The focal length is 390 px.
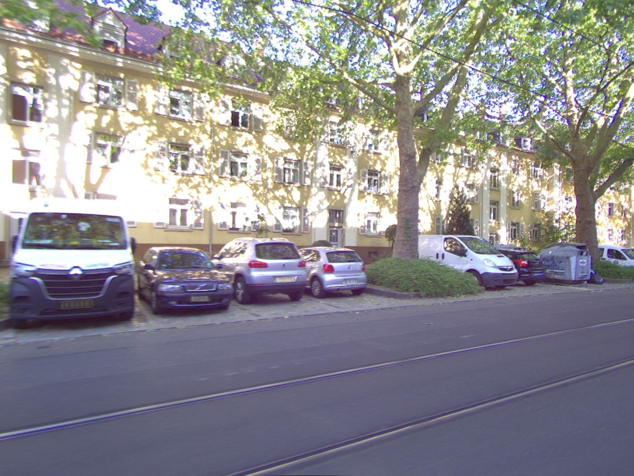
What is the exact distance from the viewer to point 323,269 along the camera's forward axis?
447 inches

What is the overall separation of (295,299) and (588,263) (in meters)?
17.3

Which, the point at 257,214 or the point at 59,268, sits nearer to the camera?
the point at 59,268

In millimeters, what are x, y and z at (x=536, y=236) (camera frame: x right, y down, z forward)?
(21887, -113, 39519)

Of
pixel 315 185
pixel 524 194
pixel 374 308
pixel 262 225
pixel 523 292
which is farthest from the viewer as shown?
pixel 524 194

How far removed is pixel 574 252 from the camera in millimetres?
16759

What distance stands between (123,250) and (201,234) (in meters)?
14.5

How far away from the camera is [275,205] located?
24.2 meters

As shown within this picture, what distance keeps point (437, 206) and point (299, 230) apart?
1308 centimetres

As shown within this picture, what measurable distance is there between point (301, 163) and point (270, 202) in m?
3.33

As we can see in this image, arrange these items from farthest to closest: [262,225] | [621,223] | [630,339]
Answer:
1. [621,223]
2. [262,225]
3. [630,339]

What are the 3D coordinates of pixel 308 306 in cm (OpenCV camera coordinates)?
(-20, 161, 946)

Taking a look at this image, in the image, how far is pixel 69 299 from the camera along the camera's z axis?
659 cm

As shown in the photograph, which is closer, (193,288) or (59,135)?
(193,288)

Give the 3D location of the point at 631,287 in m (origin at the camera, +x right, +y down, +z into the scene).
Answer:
(12.02, 1.83, 15.19)

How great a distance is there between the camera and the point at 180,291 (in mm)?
7959

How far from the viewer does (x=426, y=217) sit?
3132 cm

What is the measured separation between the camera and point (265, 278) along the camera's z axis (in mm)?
9687

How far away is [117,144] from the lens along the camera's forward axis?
19996mm

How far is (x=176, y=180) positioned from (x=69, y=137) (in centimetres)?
523

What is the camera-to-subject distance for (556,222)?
3708 cm

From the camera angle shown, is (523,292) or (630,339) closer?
(630,339)

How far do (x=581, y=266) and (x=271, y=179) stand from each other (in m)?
16.5
